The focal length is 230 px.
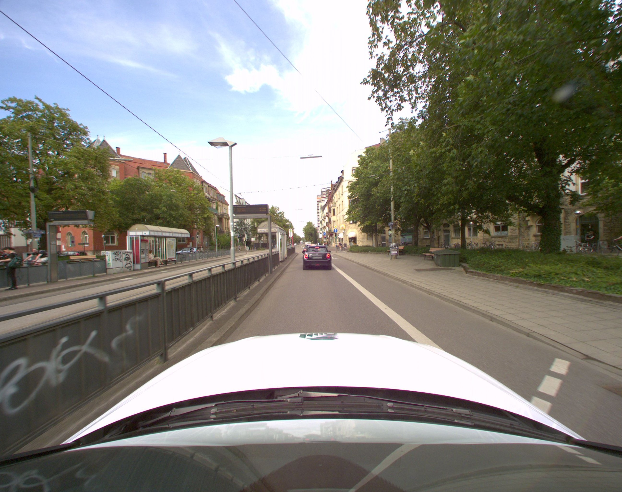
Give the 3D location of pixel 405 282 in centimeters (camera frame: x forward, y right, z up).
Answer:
(887, 345, -141)

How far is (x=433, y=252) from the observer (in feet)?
43.0

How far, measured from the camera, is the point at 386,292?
722 centimetres

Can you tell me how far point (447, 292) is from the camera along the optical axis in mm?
6674

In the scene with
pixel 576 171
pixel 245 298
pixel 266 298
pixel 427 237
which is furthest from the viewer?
pixel 427 237

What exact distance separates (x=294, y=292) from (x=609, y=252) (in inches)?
467

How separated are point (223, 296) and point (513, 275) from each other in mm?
8557

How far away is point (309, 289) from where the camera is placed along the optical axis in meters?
7.70

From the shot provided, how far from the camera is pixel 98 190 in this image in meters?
23.0

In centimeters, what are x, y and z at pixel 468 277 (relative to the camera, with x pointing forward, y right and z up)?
(854, 561, -120)

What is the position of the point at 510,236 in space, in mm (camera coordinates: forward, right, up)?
(29563, 24721, 951)

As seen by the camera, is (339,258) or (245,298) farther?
(339,258)

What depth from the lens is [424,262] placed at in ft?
46.6

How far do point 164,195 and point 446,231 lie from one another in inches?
1647

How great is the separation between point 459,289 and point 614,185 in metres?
4.22

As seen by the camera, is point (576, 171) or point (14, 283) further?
point (14, 283)

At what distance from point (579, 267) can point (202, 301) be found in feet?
31.4

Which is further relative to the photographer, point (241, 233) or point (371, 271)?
point (241, 233)

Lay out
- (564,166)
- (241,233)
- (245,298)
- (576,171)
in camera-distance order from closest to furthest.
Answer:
(245,298), (576,171), (564,166), (241,233)

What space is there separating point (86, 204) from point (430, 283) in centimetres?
2996

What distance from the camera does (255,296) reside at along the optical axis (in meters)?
6.20

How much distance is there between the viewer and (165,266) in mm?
17334

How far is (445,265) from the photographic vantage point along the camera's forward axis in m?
11.8
